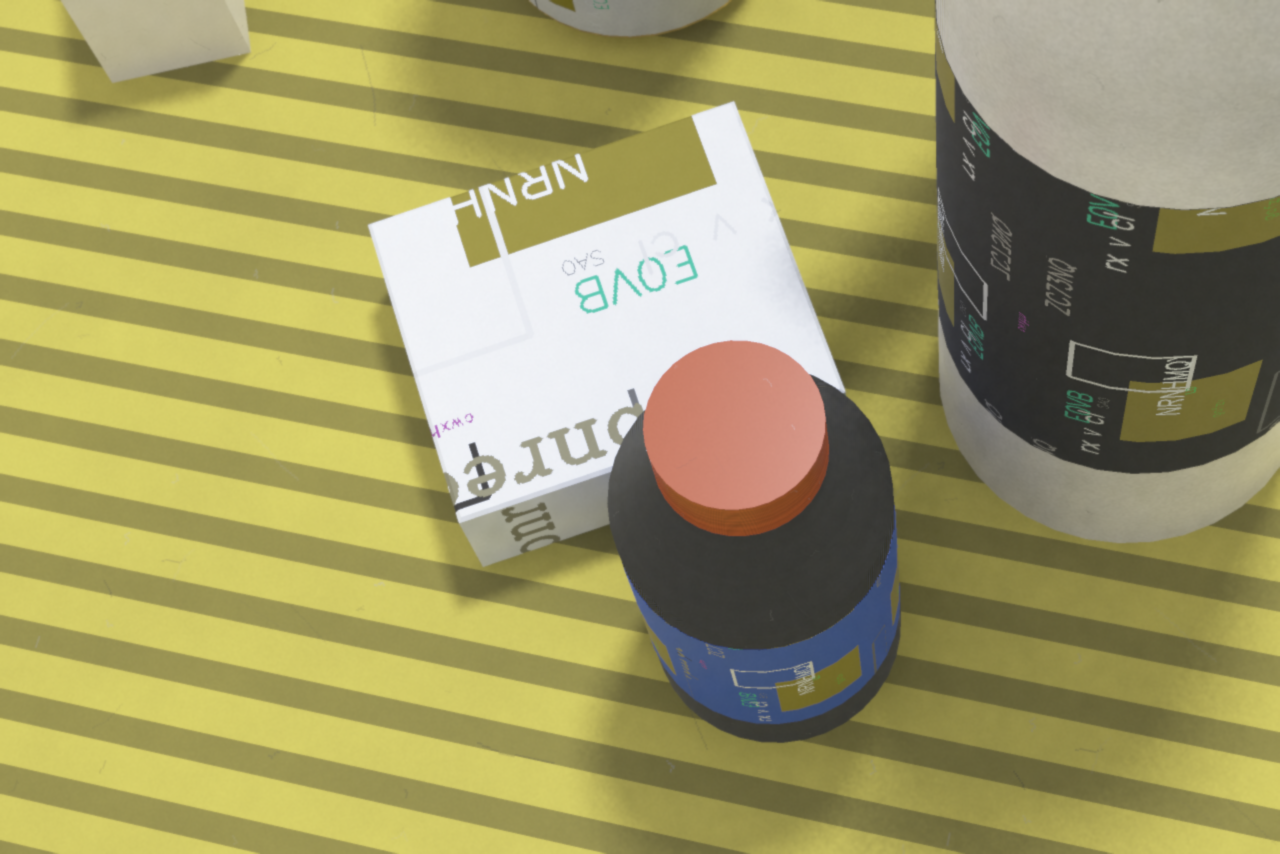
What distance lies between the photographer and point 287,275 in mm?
546

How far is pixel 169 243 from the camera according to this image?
55.2 centimetres

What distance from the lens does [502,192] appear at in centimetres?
51.4

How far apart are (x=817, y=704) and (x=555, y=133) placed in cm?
15.3

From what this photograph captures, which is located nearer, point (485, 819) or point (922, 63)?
point (485, 819)

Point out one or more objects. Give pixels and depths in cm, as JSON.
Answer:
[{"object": "box", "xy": [583, 313], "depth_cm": 50.2}]

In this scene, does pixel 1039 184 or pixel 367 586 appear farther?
pixel 367 586

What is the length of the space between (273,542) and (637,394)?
0.290ft

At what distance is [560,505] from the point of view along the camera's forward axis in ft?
1.628

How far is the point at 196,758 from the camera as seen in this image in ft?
1.660

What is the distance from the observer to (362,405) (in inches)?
20.93

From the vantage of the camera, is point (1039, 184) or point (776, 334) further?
point (776, 334)

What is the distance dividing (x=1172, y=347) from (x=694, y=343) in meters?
0.117

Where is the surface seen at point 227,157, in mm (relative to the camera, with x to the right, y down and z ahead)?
(-94, -62, 559)

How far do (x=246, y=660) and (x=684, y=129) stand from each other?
144mm

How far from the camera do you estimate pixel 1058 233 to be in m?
0.382

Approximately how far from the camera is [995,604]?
498mm

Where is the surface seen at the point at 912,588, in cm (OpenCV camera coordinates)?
(5.6, 3.3, 50.2)
